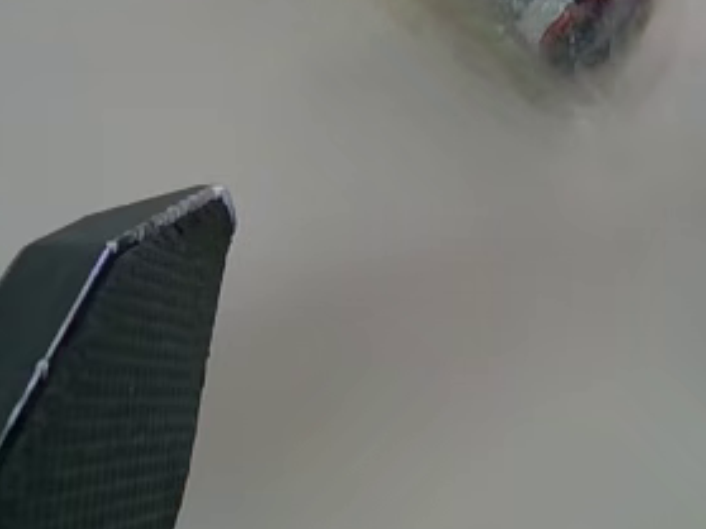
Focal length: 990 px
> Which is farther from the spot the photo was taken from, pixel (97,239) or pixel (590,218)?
pixel (590,218)
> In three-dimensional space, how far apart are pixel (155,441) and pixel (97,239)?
0.017 m
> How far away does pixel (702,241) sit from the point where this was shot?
0.188 m
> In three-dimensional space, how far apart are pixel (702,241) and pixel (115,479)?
0.142 m
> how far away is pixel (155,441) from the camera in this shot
0.082 m
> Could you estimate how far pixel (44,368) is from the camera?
0.067 m
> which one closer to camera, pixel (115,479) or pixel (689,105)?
pixel (115,479)
